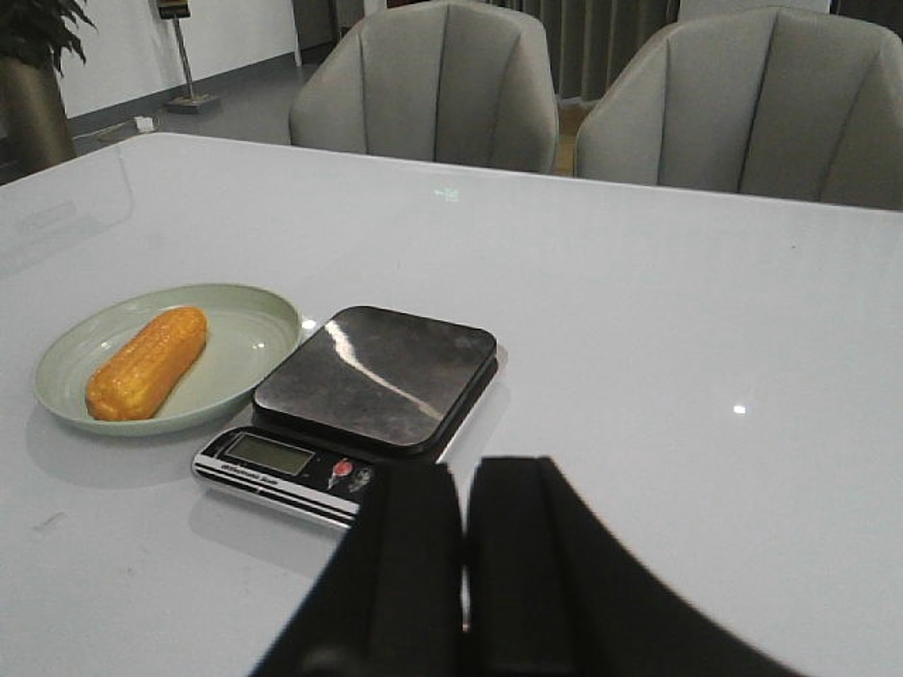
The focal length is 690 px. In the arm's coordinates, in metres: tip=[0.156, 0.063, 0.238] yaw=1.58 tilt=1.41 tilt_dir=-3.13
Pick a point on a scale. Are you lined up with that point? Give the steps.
Scale: at (374, 394)
Going straight down, the gripper lands at: (465, 512)
Offset right in the picture ≈ -0.063 m
Offset up in the picture ≈ 0.292 m
Picture right, in the arm's axes = (cos(yaw), sin(yaw)) = (cos(1.58), sin(1.58)) = (-0.009, 1.000)
Picture up, in the arm's axes = (-sin(yaw), cos(yaw)) = (-1.000, -0.009)
Move = offset right · picture right + offset up · picture up = -0.063 · (-0.009, 1.000) + 0.292 · (-1.000, -0.009) = (-0.291, -0.066) m
Goal = tip + move = (0.156, 0.063) + (-0.291, -0.066) = (-0.135, -0.003) m
Length of the move = √((-0.291)² + (-0.066)²) = 0.298 m
Lined up (within 0.02 m)? 0.298 ≥ 0.02, so no
